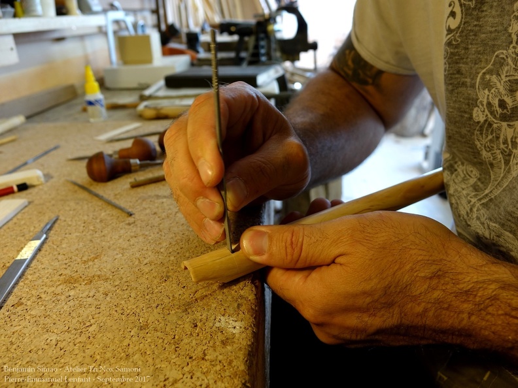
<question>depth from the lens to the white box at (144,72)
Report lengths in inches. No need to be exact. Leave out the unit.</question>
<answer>50</answer>
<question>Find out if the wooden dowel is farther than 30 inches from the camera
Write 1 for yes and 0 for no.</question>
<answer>0</answer>
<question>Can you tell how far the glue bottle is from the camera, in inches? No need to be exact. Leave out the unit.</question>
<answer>39</answer>
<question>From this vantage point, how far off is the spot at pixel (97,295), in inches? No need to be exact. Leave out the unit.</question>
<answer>20</answer>
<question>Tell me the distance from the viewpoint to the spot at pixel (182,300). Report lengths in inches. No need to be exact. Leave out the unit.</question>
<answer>19</answer>
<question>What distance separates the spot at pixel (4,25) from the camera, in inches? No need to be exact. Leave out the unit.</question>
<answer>35</answer>
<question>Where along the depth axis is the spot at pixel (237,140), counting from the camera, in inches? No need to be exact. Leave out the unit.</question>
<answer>23</answer>
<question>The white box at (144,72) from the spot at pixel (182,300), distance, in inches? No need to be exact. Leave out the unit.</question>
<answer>35</answer>
